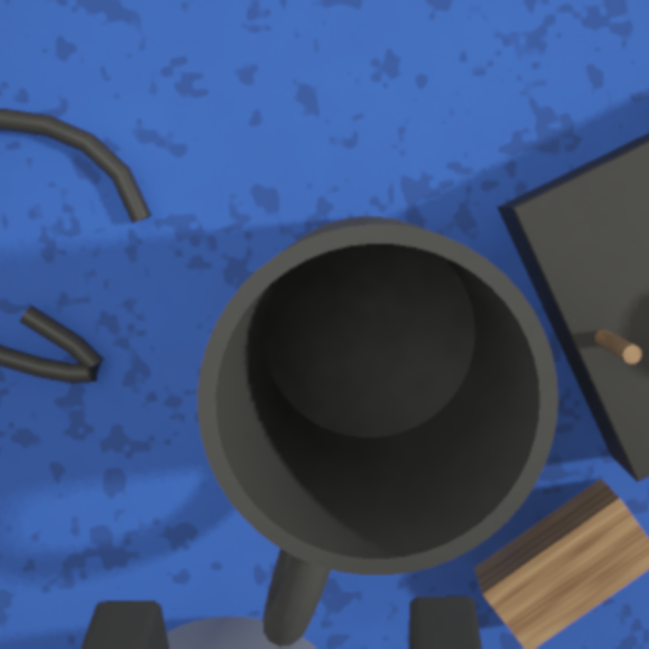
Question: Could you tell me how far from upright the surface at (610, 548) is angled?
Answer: 90°.

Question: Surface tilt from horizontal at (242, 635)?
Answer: 83°.

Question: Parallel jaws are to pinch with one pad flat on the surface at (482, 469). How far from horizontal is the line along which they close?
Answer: 0°.

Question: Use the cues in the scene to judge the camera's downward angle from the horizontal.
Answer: 81°.

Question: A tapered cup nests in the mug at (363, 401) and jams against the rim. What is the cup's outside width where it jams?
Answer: 2.6 inches.

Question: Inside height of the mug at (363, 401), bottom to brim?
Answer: 3.4 inches.

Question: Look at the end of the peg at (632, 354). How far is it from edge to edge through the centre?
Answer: 0.2 inches.

